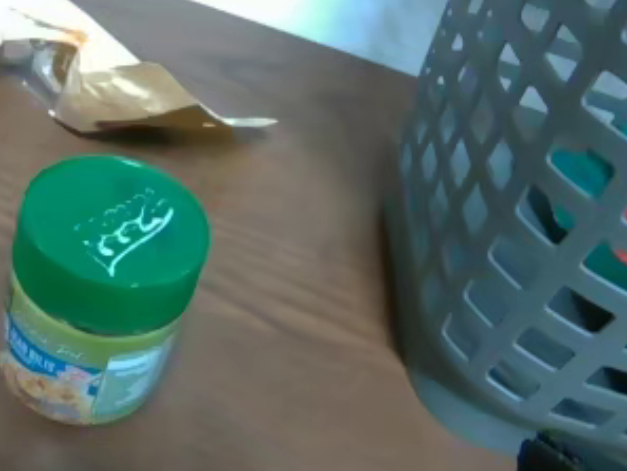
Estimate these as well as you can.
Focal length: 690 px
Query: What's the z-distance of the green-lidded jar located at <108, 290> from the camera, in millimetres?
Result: Approximately 202 mm.
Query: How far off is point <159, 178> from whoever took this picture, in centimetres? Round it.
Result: Point <159, 178> sits about 25 cm away.
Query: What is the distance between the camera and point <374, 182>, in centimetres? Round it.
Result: Roughly 47 cm from the viewpoint.
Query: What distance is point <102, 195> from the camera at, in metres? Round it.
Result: Roughly 0.23 m from the viewpoint.
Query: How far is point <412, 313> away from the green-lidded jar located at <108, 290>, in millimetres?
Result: approx 182 mm
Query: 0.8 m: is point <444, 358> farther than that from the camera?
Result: no
